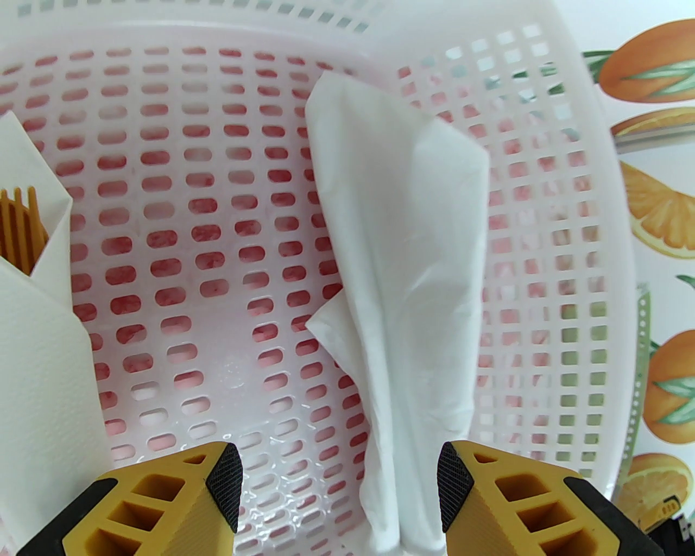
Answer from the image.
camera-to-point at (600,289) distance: 12 cm
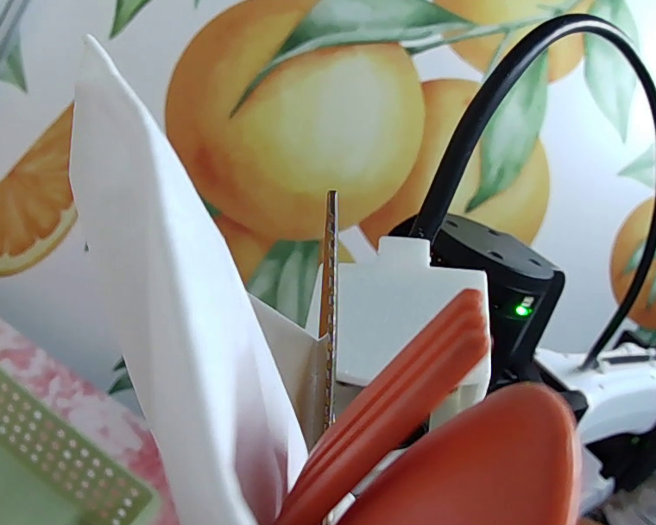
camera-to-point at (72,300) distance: 75 cm
